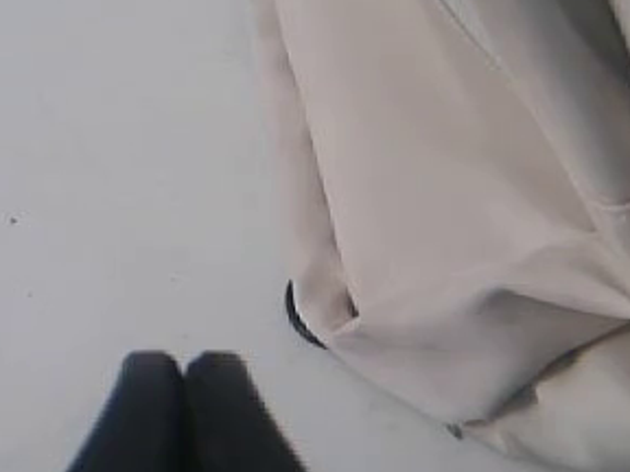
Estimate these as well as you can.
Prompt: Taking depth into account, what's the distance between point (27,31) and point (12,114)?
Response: approx. 50 mm

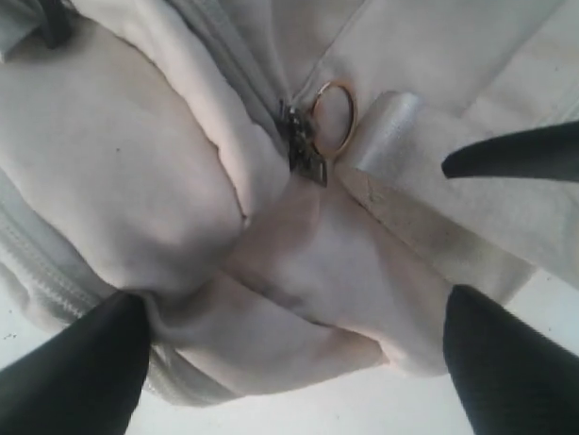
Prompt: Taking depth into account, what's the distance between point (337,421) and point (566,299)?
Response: approx. 147 mm

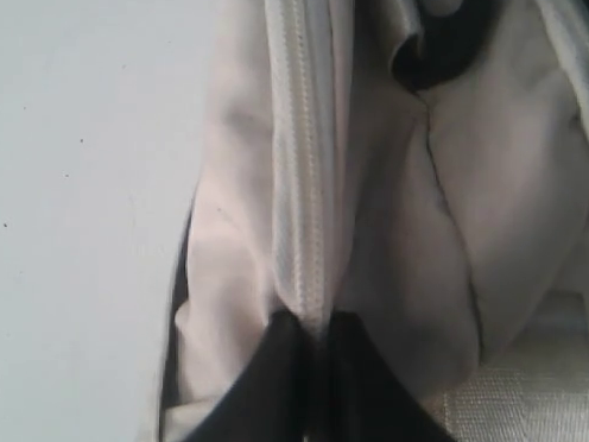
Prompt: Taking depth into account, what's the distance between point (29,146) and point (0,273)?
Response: approx. 85 mm

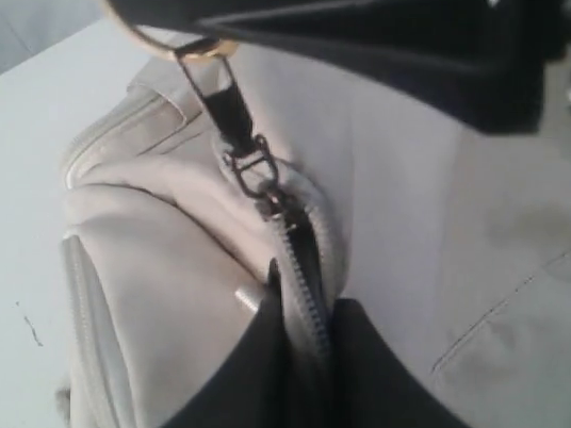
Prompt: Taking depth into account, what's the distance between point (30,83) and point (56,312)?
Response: approx. 249 mm

